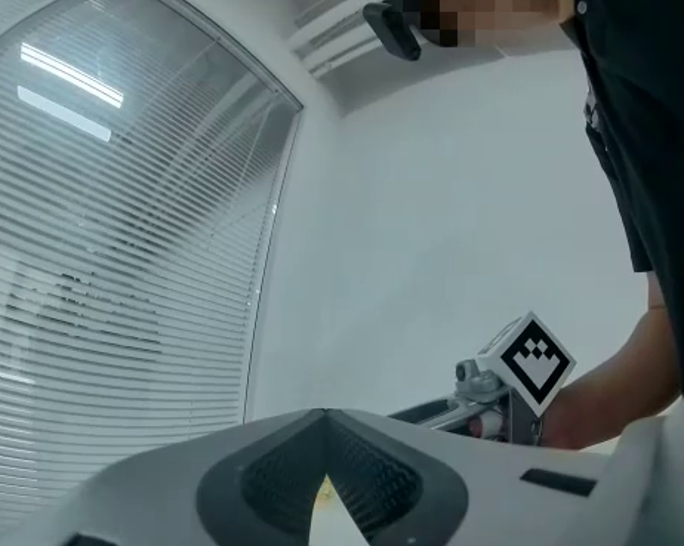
further back: pixel (243, 320) or pixel (206, 305): pixel (243, 320)
farther target (pixel (379, 478), pixel (196, 225)): pixel (196, 225)
pixel (228, 284) distance from viewpoint: 64 centimetres
